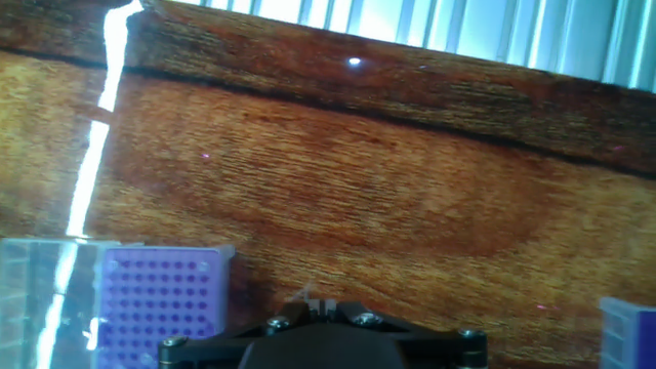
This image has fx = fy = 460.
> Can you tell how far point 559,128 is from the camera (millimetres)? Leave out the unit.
367
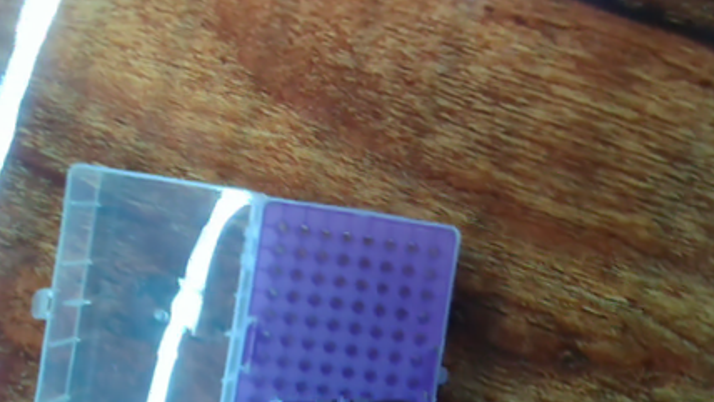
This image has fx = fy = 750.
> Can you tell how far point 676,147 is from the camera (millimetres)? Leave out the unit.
348
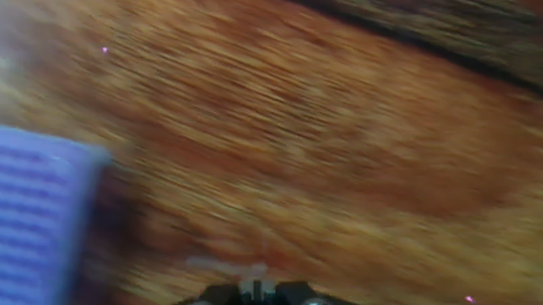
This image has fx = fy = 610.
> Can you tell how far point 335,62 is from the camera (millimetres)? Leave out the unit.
352
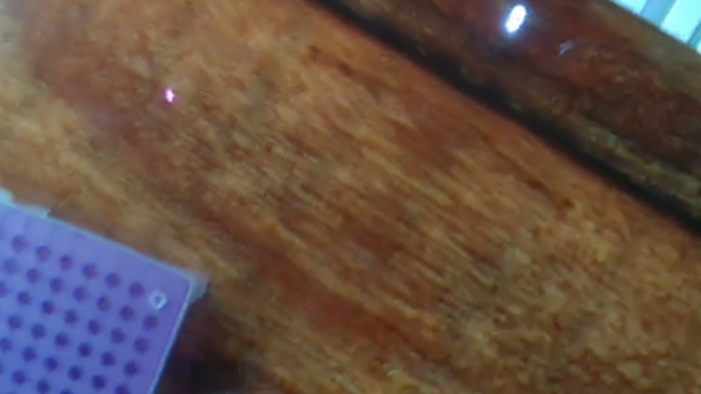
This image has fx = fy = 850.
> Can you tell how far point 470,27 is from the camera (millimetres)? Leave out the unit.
350
